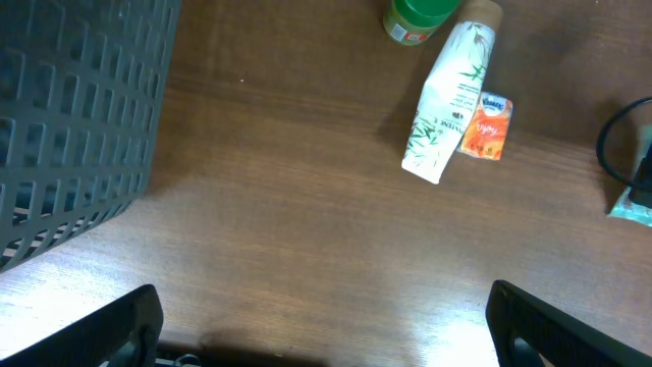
Operator: Whether the orange box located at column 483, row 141 is to the gripper's right. Return a boolean.
Robot: true
Operator: How far are the gripper fingertips from the tube located at column 455, row 77?
Robot: That's about 36.3 centimeters.
Operator: Project the fingertip-to-orange box vector onto the approach axis: how long is it?
Robot: Looks like 31.2 centimeters.
